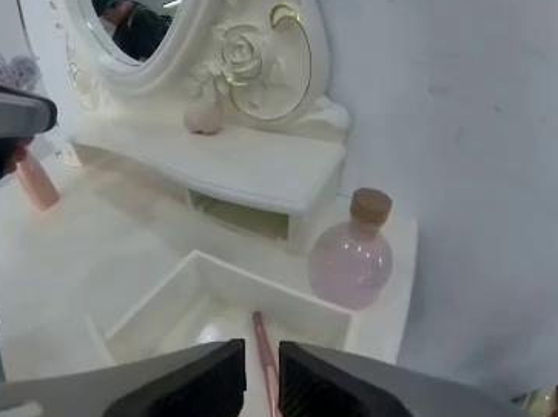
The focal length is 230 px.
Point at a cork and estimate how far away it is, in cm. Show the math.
Pixel: (372, 206)
Edge pixels: (351, 197), (387, 215)
Size in pixels = sqrt((387 - 351)^2 + (215 - 197)^2) = 40 px
True size ≈ 3.0 cm
Distance from the camera = focal length * true size / size in pixels = 230 * 3.0 / 40 = 17.2 cm
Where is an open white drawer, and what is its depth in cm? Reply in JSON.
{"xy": [145, 314], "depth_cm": 17.5}
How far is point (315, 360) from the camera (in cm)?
8.3
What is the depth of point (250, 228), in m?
0.301
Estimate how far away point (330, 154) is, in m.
0.245
